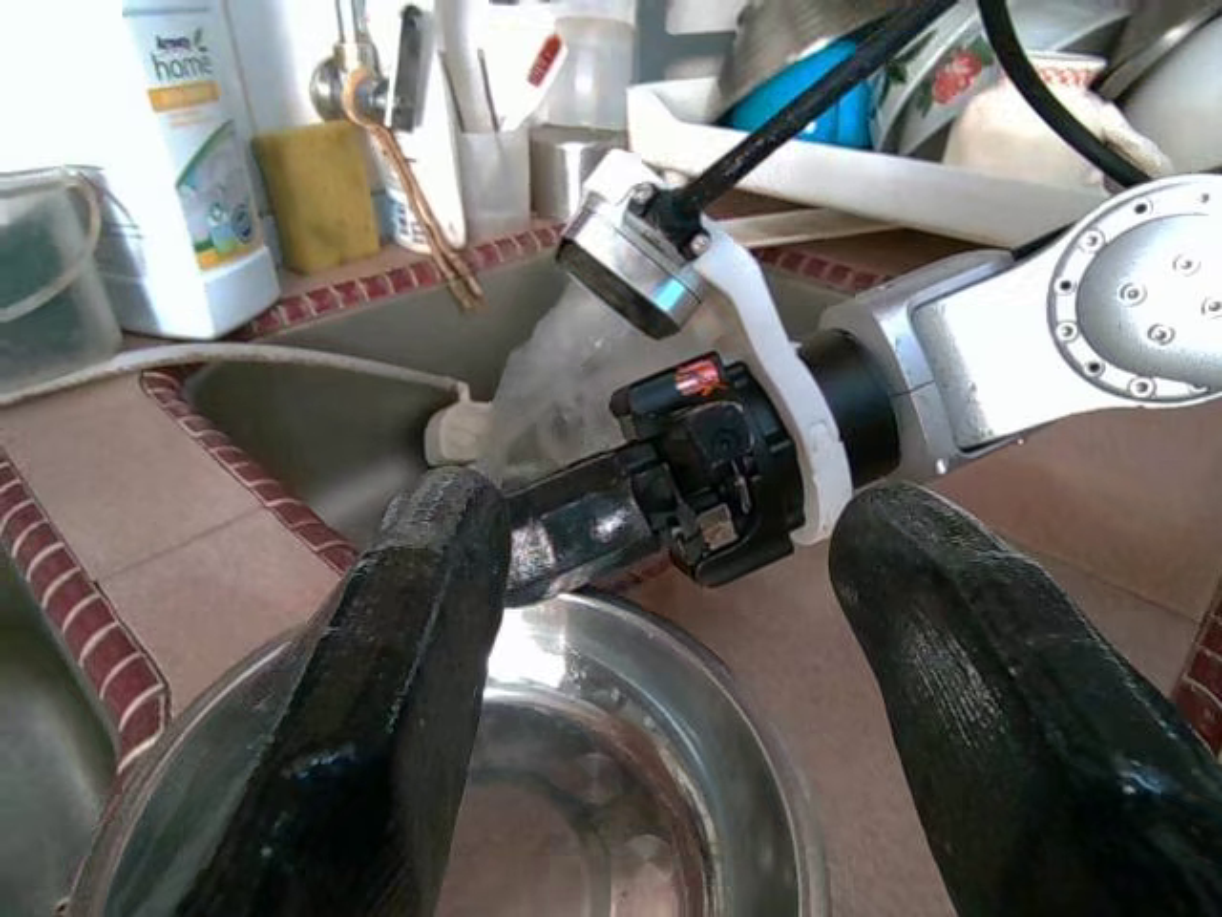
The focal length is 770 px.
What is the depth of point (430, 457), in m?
0.572
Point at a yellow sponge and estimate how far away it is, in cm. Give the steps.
Pixel: (312, 163)
Opposite edges: (304, 126), (333, 264)
Span in the image = √((333 - 304)² + (264 - 126)²) = 141 px
Physical span ≈ 9.0 cm
Distance = focal length × physical span / span in the image = 770 × 9.0 / 141 = 49.1 cm
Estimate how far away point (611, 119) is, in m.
0.639
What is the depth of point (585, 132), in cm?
63.3
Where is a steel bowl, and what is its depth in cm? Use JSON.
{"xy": [631, 788], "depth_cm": 21.1}
